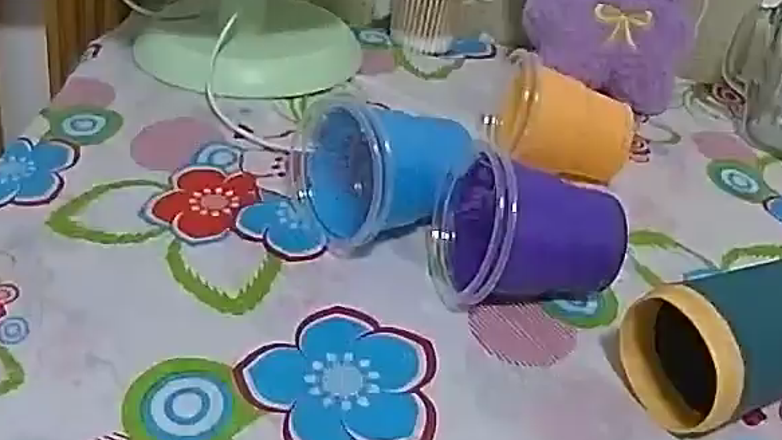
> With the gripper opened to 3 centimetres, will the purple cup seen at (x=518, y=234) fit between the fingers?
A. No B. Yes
A
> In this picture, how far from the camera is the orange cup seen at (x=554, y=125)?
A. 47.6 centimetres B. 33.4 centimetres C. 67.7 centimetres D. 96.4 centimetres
A
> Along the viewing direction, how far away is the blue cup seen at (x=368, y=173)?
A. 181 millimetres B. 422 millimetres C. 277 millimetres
B
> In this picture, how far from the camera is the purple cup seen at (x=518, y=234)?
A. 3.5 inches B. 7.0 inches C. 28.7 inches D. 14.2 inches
D
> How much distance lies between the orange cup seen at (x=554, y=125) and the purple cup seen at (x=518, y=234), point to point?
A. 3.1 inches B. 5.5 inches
B
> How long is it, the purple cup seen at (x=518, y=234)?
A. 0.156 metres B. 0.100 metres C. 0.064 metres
B
